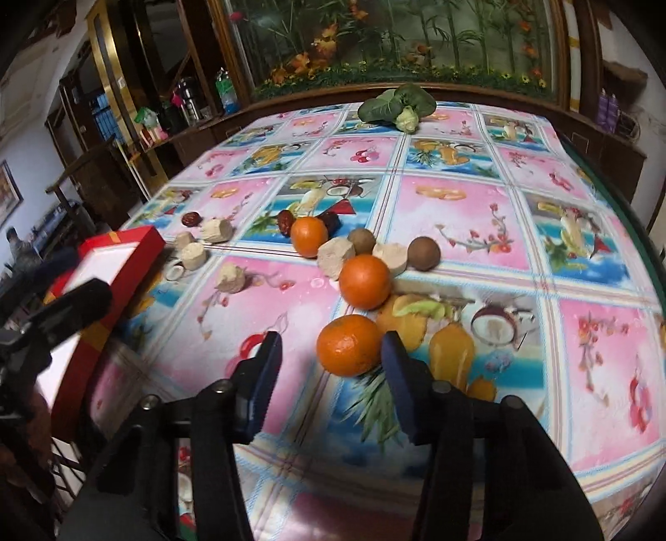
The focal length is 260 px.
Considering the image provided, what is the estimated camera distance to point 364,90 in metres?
0.999

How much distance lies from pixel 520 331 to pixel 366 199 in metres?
0.187

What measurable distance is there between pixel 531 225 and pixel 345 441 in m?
0.237

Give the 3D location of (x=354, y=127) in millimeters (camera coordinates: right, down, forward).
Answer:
(47, -285, 438)

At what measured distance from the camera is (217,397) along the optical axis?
67mm

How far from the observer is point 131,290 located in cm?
20.3

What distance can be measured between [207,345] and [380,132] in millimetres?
418

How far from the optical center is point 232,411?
2.62 inches

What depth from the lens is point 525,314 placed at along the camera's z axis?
0.439 feet

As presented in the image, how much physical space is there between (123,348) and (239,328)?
13.4cm

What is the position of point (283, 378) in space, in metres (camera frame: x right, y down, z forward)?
(-0.028, 0.062, 0.142)

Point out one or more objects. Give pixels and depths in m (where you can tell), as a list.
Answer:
- table (478, 200): 0.220 m
- red box (121, 258)
- leafy green vegetable (395, 106): 0.356 m

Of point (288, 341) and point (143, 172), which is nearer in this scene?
point (288, 341)

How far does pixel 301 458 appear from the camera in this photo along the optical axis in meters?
0.106

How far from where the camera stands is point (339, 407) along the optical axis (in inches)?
4.89

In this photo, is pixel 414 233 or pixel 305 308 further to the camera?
pixel 414 233

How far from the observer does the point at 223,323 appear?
179 millimetres

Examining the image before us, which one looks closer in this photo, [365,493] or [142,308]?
[365,493]
